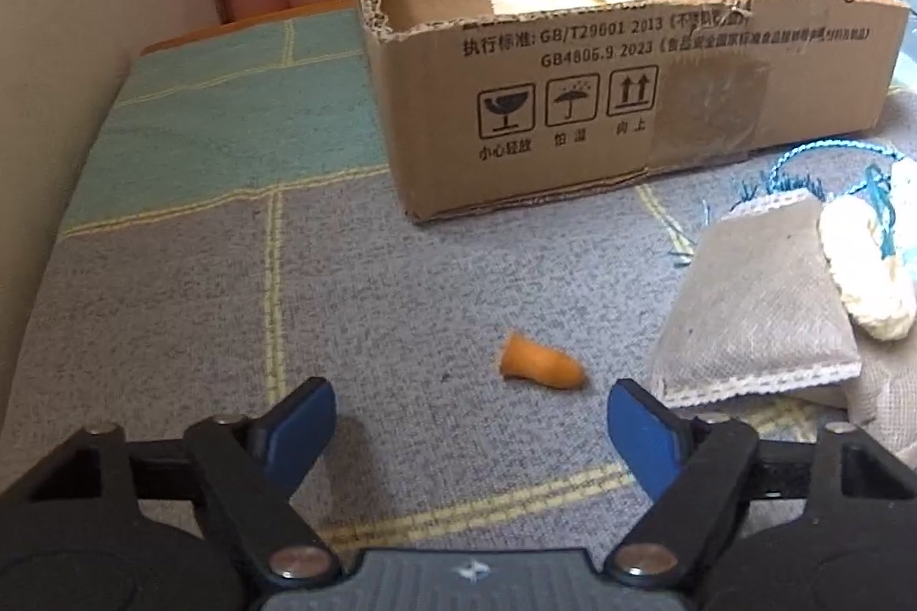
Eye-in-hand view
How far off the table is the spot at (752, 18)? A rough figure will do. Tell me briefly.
Its height is 3in.
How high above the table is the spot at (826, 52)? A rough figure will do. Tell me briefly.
Its height is 2in.
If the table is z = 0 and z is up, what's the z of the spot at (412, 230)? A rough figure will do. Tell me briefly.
Its height is 0in.
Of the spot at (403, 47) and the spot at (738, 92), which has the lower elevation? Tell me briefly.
The spot at (738, 92) is lower.
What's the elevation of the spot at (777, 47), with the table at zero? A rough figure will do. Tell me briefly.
Its height is 2in.
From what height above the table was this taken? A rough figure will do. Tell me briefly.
It's 6in up.
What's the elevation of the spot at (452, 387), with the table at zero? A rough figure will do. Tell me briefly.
It's 0in up.
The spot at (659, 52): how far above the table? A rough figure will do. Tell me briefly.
Its height is 2in.
